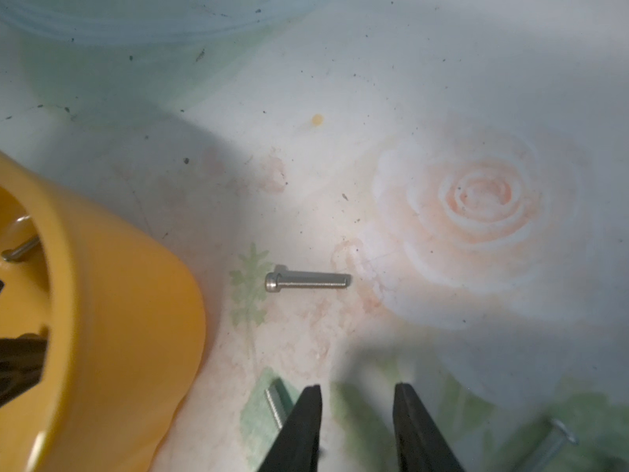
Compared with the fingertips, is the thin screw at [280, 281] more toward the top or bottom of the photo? Top
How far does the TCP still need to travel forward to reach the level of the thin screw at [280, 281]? 39 mm
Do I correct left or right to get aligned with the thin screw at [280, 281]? Left
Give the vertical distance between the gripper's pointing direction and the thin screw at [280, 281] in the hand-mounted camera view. Up by 19 mm
